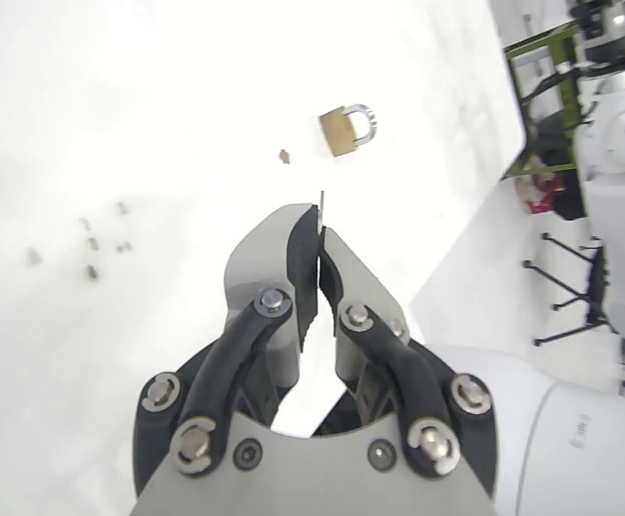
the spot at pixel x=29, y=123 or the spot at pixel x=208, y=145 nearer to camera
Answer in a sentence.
The nearer one is the spot at pixel x=29, y=123.
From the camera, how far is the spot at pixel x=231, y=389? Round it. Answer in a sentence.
It's 7 centimetres away.
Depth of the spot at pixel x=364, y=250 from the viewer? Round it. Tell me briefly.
About 36 centimetres from the camera.
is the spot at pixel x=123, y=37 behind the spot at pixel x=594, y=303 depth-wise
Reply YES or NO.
NO
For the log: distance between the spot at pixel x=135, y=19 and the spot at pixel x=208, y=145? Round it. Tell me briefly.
Somewhere around 10 centimetres.
